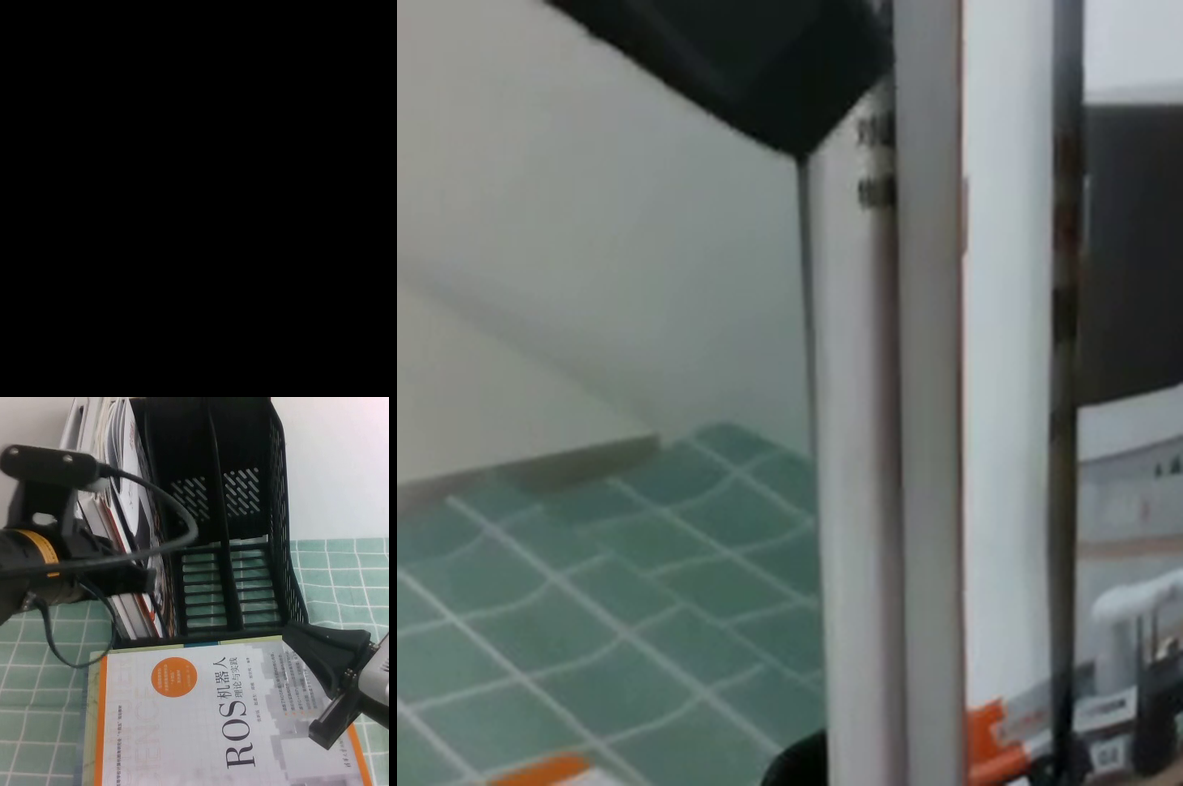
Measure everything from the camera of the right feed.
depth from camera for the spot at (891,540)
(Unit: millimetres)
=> 289
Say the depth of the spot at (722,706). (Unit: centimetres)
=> 55.3
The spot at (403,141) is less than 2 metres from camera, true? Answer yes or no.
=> Yes
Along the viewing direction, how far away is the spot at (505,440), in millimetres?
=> 790
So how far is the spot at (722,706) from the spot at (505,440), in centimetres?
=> 27.1
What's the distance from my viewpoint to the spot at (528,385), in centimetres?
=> 85.8
